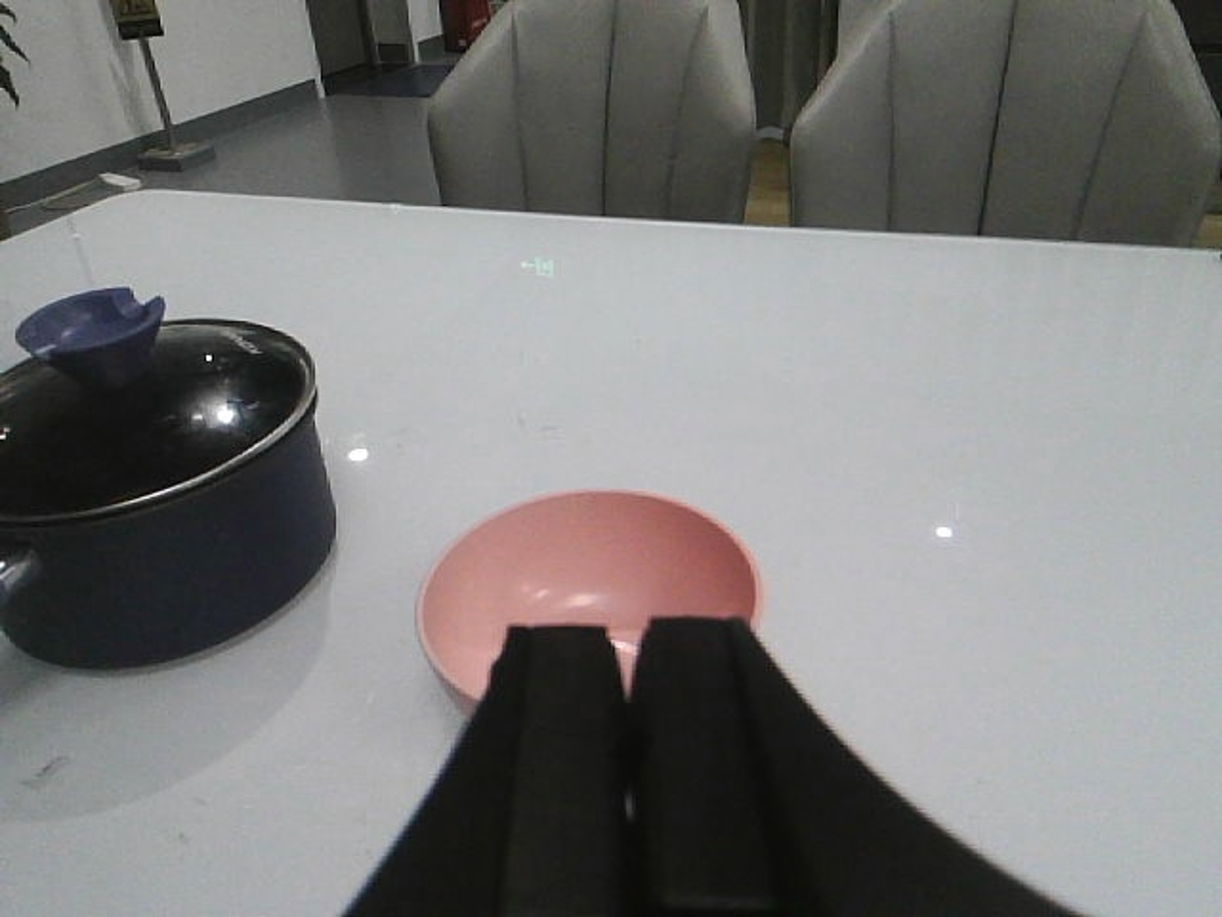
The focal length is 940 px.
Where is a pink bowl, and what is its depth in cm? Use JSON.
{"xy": [613, 558], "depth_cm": 42.5}
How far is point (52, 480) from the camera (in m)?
0.391
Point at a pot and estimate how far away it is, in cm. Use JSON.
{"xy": [167, 511], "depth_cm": 38.3}
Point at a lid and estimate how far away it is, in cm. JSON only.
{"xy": [222, 390], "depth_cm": 43.9}
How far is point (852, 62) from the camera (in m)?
1.154
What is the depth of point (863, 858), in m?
0.071
